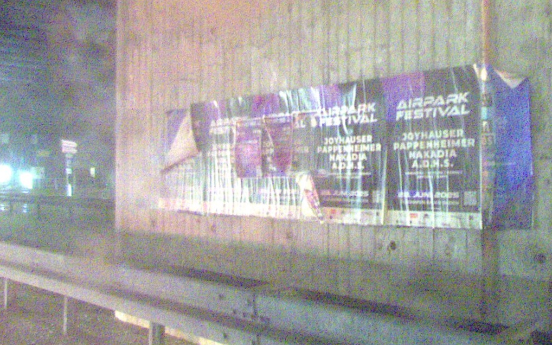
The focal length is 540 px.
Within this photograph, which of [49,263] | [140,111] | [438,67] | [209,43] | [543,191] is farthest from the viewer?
[49,263]

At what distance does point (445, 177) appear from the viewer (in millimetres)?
2798

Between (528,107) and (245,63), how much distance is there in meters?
2.05

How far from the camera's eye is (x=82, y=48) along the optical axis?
16.2 meters

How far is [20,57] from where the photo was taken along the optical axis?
17.3 meters

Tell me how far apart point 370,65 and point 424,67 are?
0.37 m

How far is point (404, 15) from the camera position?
300 centimetres

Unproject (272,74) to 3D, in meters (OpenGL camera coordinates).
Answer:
(-0.02, 0.66, -3.75)

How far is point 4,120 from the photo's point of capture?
198 feet

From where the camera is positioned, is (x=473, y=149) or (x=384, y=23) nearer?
(x=473, y=149)

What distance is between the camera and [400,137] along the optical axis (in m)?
2.99

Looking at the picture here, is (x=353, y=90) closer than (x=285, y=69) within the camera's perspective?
Yes

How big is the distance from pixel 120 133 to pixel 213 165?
1425mm

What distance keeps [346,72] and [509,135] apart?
1093 millimetres

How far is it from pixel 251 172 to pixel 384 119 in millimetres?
1184

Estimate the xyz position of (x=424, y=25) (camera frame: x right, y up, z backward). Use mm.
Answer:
(827, 789, -2914)

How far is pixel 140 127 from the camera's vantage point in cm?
492

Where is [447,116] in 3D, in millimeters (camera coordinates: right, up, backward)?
(910, 287, -2775)

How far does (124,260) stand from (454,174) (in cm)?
728

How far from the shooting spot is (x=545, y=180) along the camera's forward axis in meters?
2.47

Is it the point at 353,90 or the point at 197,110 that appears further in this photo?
the point at 197,110

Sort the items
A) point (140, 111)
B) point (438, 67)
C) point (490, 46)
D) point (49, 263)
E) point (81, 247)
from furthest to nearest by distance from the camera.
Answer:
point (81, 247)
point (49, 263)
point (140, 111)
point (438, 67)
point (490, 46)

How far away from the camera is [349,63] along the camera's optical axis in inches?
129
